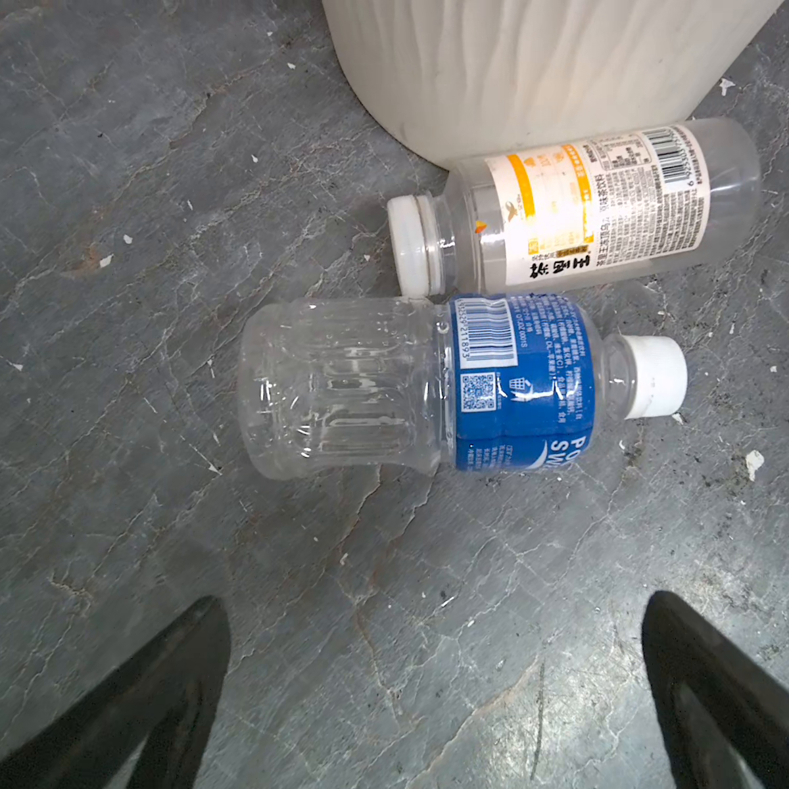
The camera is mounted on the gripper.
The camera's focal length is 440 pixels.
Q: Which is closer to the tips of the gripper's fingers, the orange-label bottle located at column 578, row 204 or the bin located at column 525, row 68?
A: orange-label bottle
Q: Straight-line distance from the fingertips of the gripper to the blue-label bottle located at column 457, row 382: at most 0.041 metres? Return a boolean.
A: False
